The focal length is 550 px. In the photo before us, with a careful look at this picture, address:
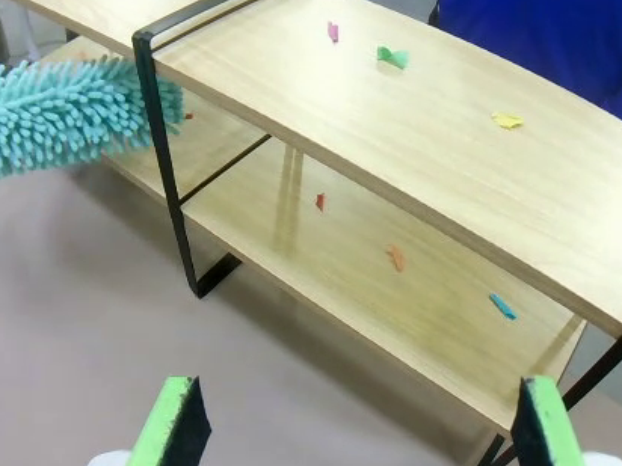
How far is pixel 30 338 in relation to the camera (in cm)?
62.2

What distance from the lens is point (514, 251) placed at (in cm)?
30.0

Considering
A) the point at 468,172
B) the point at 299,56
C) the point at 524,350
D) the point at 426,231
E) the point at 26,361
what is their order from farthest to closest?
1. the point at 26,361
2. the point at 426,231
3. the point at 524,350
4. the point at 299,56
5. the point at 468,172

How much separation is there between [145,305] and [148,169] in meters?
0.18

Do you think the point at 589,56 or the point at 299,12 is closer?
the point at 299,12

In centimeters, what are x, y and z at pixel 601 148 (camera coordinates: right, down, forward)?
(21.8, -6.6, 36.9)

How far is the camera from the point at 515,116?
386 millimetres

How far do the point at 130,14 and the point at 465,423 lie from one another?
0.55 meters

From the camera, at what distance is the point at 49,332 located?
630 mm

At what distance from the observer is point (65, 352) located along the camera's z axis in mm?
612

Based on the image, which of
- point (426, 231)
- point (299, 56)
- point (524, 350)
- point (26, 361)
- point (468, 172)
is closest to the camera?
point (468, 172)

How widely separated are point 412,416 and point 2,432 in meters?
0.48

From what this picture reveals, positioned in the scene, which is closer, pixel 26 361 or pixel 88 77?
pixel 88 77

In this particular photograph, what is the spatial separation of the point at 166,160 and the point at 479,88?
11.30 inches

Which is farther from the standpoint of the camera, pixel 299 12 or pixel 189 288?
pixel 189 288

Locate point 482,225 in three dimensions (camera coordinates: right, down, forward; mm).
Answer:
(101, -5, 311)

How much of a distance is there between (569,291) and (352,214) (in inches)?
11.62

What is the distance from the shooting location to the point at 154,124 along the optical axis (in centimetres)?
46.0

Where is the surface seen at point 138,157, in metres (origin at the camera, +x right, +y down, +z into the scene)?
(-0.198, -0.087, 0.602)

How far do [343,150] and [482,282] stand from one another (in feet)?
0.77

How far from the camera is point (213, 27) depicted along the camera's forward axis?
44.5 cm

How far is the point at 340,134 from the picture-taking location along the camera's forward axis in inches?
14.04

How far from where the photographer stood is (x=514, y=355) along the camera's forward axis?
1.487ft
